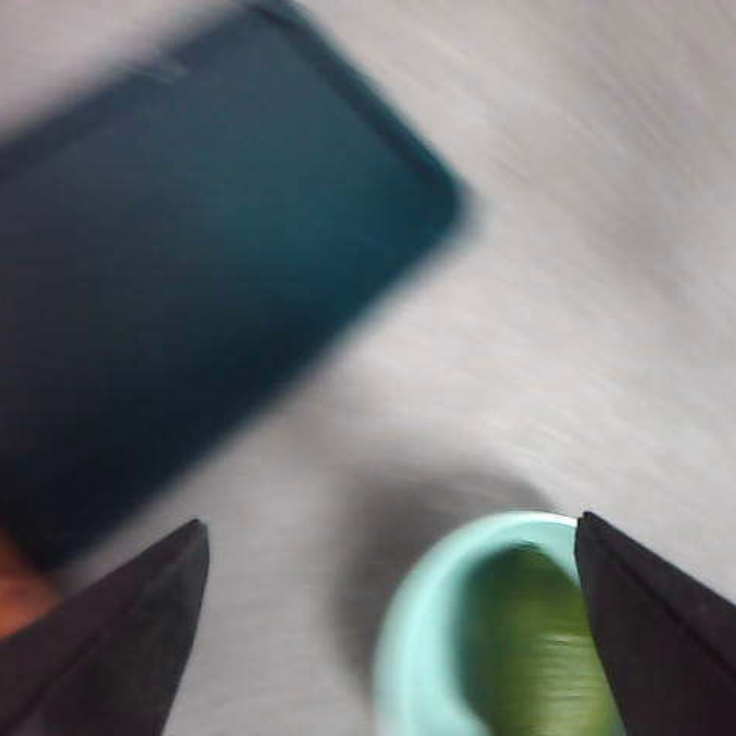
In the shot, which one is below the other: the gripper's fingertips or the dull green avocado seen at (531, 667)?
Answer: the dull green avocado seen at (531, 667)
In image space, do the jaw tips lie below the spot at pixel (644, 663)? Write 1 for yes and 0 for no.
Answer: 0
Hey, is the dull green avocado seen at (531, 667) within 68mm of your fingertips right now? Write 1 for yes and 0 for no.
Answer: 0
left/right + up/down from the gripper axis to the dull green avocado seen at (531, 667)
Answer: 48mm to the right, 118mm down
